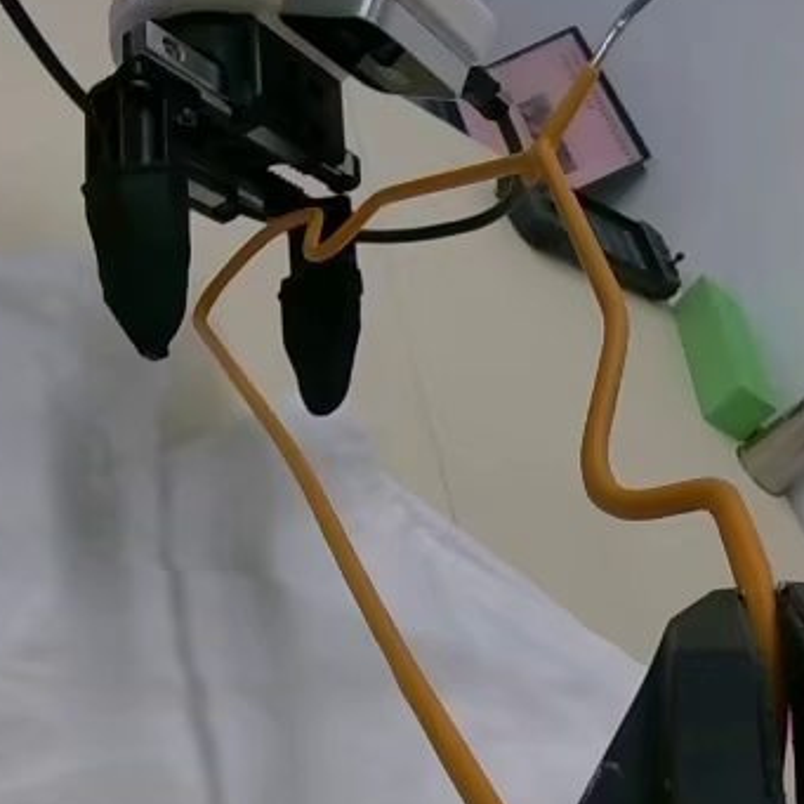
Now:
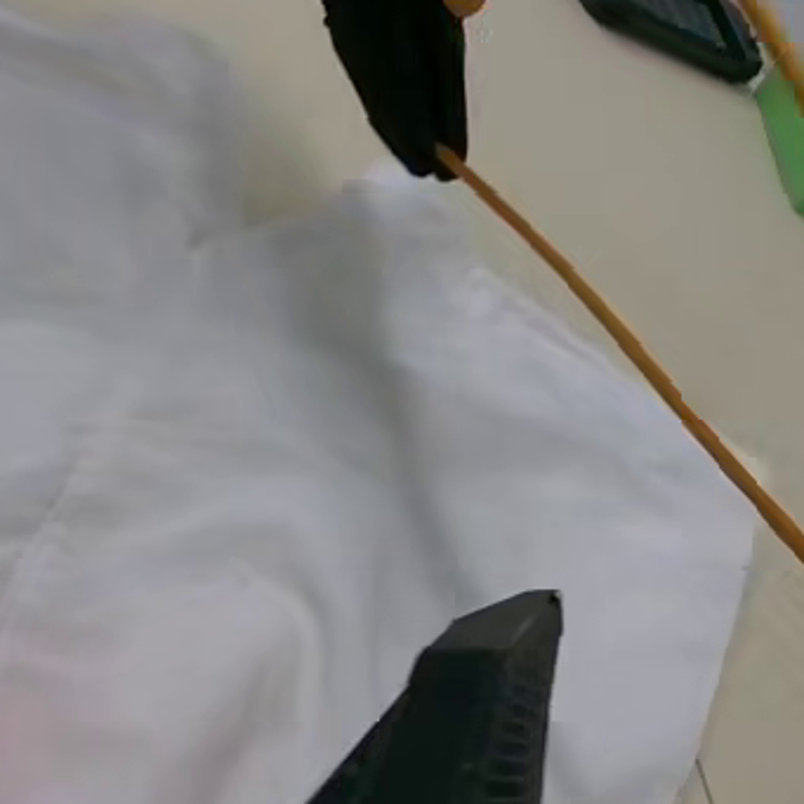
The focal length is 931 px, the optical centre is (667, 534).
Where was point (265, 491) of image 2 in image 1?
[147, 727]
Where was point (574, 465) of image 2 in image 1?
[472, 688]
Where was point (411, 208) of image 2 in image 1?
[331, 428]
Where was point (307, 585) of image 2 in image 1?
out of view
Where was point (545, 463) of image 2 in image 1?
[443, 687]
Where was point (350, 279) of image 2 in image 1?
[260, 500]
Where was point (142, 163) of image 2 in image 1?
[62, 388]
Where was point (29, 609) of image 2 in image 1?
out of view
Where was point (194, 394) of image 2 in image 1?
[84, 625]
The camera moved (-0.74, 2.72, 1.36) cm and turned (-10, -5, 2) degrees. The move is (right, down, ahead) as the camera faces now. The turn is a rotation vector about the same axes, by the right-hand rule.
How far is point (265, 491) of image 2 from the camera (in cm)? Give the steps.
Same point in image 1: (147, 727)
Lens distortion: small
Without the rotation = (147, 727) rotated by (10, 5, -2) degrees = (262, 573)
Parallax in y = 573 - 491 = 82 px
Pixels from centre = 573 - 534 = 39 px
Depth = (focal length · move down - pixels from centre · move ahead) / parallax = (931 · 2.72 - 39 · 1.36) / 82 = (2532.32 - 53.04) / 82 = 2479.28 / 82 = 30.2 cm
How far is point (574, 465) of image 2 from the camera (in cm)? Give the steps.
Same point in image 1: (472, 688)
Lens distortion: small
Without the rotation = (472, 688) rotated by (10, 5, -2) degrees = (560, 528)
Parallax in y = 528 - 465 = 63 px
Pixels from centre = 528 - 534 = -6 px
Depth = (focal length · move down - pixels from centre · move ahead) / parallax = (931 · 2.72 - (-6) · 1.36) / 63 = (2532.32 - (-8.16)) / 63 = 2540.48 / 63 = 40.3 cm
